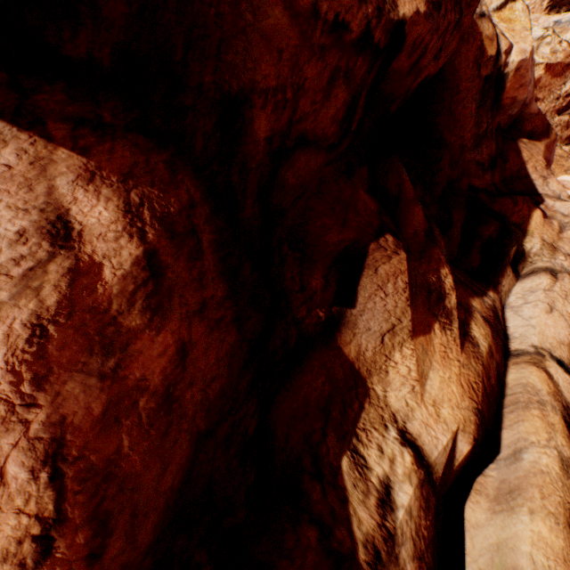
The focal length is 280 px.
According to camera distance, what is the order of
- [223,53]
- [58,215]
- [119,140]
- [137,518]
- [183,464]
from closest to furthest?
1. [137,518]
2. [58,215]
3. [183,464]
4. [119,140]
5. [223,53]

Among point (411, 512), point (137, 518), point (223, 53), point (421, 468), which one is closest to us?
point (137, 518)

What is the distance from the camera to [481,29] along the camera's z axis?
7.35 meters

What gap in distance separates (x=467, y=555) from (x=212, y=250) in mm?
5420

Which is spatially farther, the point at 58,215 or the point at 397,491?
the point at 397,491

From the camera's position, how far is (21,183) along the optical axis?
6.46 ft

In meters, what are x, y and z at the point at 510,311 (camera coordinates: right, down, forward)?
(4.98, 0.58, 6.29)

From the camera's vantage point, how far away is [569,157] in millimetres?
20172

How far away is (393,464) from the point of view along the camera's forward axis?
353 centimetres

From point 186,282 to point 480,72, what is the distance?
9.60m

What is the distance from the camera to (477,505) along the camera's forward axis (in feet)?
13.6

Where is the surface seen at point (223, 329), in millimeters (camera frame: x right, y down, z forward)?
(-590, 435, 2754)

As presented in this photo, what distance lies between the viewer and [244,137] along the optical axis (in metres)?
3.20

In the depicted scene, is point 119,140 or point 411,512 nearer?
point 119,140

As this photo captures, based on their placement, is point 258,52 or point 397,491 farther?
point 397,491

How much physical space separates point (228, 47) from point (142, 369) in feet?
10.2

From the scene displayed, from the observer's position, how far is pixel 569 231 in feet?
24.3

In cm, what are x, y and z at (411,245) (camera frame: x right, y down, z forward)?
(214, -67, 482)

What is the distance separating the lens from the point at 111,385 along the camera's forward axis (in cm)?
197

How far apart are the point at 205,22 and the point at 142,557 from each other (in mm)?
4334

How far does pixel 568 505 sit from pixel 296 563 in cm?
386

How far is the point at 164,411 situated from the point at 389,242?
3371 millimetres

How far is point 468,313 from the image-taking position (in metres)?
5.11
